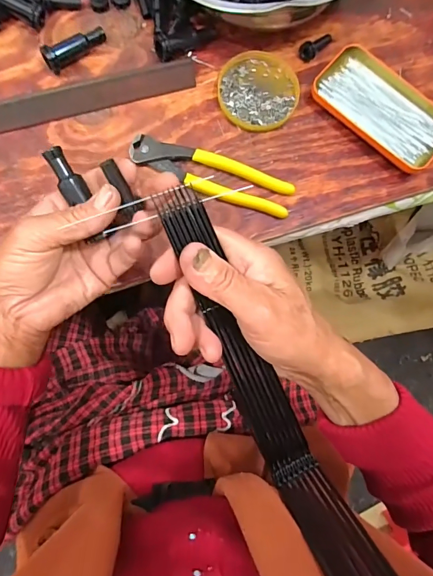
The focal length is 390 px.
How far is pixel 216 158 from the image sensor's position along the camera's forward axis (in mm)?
396

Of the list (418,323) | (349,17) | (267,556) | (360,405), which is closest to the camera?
(267,556)

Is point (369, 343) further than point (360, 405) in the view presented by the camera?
Yes

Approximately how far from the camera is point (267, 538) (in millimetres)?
228

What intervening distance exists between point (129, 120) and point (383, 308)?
0.96 metres

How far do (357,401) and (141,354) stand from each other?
16.09 inches

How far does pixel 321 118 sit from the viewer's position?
1.367 feet

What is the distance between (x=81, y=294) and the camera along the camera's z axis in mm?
285

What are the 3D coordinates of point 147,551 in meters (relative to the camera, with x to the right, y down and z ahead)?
(-0.041, 0.156, 0.235)

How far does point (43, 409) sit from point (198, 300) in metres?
0.36

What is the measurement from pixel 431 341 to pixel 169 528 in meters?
1.14

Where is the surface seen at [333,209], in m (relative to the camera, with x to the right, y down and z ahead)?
(0.121, -0.081, 0.406)

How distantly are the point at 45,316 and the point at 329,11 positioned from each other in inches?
17.43

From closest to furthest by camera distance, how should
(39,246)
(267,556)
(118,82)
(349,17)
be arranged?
(267,556), (39,246), (118,82), (349,17)

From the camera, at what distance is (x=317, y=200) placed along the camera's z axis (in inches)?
15.93

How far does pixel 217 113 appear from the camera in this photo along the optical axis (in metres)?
0.41

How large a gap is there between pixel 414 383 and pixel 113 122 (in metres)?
1.11

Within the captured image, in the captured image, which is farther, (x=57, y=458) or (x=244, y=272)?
(x=57, y=458)

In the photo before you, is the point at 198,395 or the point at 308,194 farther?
the point at 198,395

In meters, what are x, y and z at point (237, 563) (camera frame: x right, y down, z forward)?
(0.012, 0.157, 0.226)

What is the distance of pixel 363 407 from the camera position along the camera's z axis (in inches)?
10.70

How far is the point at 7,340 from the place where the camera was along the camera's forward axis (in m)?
0.27

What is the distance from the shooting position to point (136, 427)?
0.43 meters
